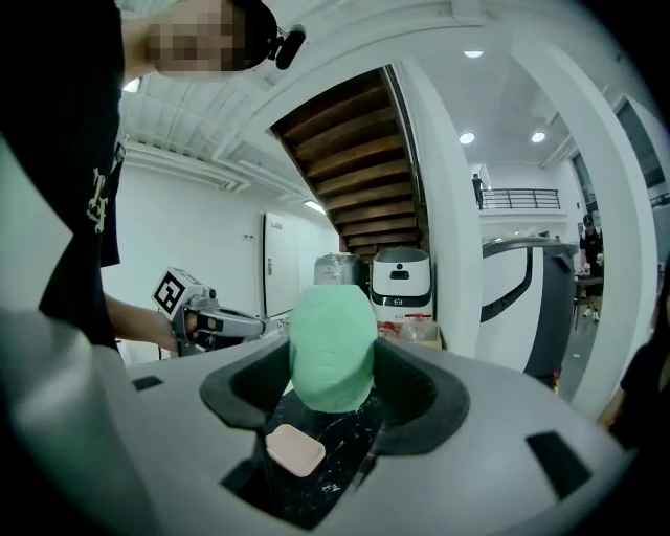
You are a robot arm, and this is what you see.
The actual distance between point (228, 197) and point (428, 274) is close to 2.99 metres.
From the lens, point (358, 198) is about 1.96 metres away.
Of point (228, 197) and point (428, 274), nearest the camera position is point (428, 274).
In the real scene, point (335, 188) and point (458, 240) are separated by 1.66 metres, point to point.
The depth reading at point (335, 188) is 1.88 metres.
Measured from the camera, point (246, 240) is 2.54 metres away.
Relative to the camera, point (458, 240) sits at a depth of 0.55 metres.
